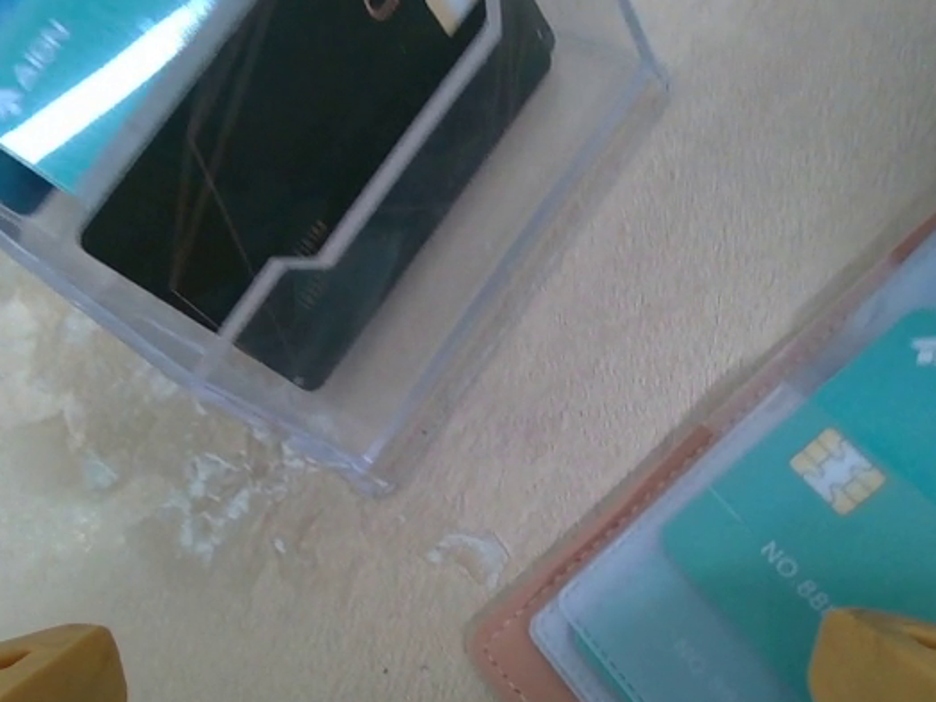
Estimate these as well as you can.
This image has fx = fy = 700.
> Camera's view: is leftward or rightward the way to push the black card @ (300, 165) so it ends up touching the teal credit card @ (838, 502)?
rightward
> Cropping away the upper part of the picture bit by bit, which of the teal-faced card @ (86, 65) or the teal credit card @ (838, 502) is the last to remain?
the teal credit card
> Bucketing x into two bins where bin 0 is the left half, which does the teal-faced card @ (86, 65) fall in, column 1 or column 0?
column 0
> Spin the picture half a turn in its own plane. Which side of the teal-faced card @ (86, 65) is the black card @ (300, 165) on then, left or right?
left
> Using the usual image convention with the origin at the top-left corner, which has a greater row index: the teal-faced card @ (86, 65) or the teal credit card @ (838, 502)?
the teal credit card
